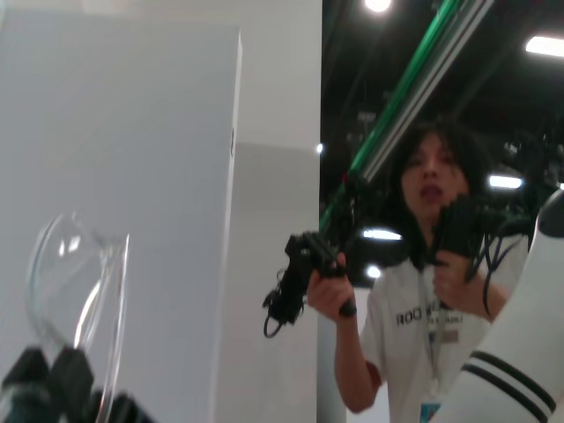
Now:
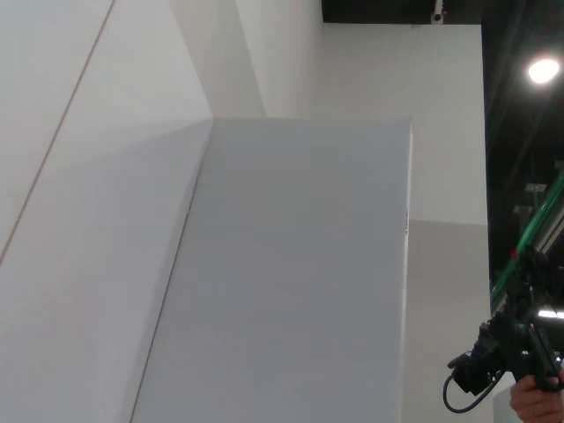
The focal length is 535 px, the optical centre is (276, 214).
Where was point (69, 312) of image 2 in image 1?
out of view
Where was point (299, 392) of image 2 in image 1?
[109, 326]
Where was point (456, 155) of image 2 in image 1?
[294, 79]
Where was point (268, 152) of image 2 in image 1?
[74, 55]
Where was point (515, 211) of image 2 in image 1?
[348, 138]
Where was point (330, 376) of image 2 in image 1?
[145, 307]
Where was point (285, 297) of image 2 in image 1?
[94, 223]
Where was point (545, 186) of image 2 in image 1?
[374, 115]
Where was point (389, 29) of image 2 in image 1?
out of view
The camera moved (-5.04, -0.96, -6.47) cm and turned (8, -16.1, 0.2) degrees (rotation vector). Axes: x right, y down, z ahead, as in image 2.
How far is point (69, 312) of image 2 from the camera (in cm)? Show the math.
Match in image 1: out of view, so can't triangulate
Depth by eye ≈ 62.4 cm
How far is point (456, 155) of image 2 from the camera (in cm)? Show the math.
Match in image 1: (294, 79)
Lens distortion: small
Without the rotation = (294, 79) rotated by (-8, 16.1, -0.2) degrees = (447, 152)
Parallax in x = 447 - 456 = -9 px, too small to triangulate
Depth by eye ≈ 233.0 cm
